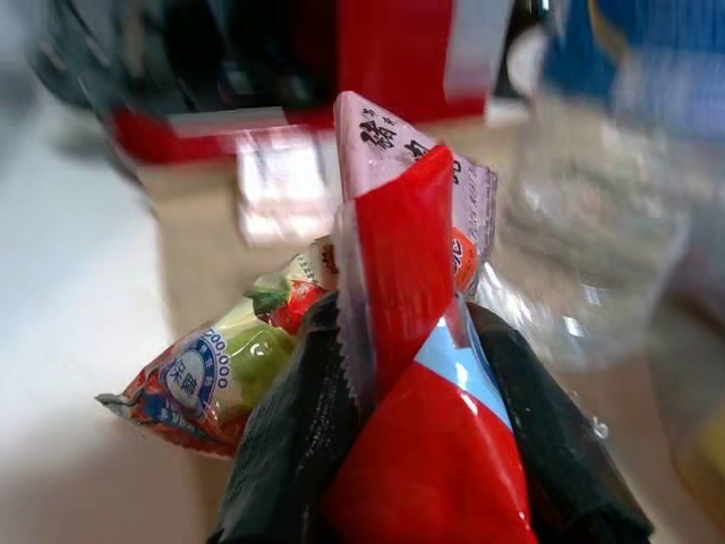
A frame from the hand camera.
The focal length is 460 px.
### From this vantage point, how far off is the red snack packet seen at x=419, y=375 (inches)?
2.3 in.

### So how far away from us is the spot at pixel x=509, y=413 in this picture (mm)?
61 mm.

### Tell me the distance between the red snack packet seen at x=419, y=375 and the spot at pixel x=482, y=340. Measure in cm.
1.6 cm.

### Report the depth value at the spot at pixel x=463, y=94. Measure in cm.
29.7 cm.

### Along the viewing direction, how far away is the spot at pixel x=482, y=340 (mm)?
70 mm.

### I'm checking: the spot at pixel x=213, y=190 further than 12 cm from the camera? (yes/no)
Yes.

